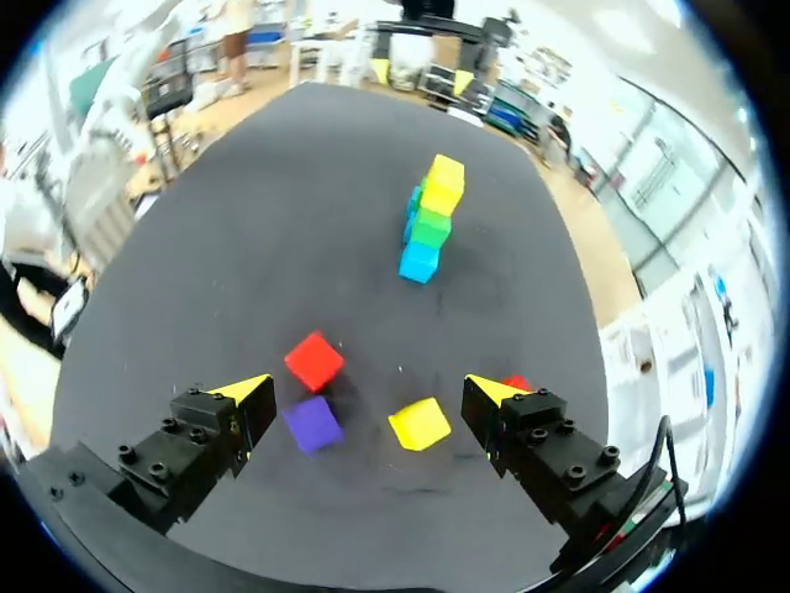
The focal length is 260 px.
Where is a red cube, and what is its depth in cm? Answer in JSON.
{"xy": [314, 362], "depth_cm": 17.1}
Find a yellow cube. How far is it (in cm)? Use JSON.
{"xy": [420, 423], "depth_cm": 16.3}
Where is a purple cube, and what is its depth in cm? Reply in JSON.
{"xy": [311, 423], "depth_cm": 14.8}
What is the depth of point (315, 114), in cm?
42.7
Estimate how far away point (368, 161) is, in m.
0.363
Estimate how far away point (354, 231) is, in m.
0.280
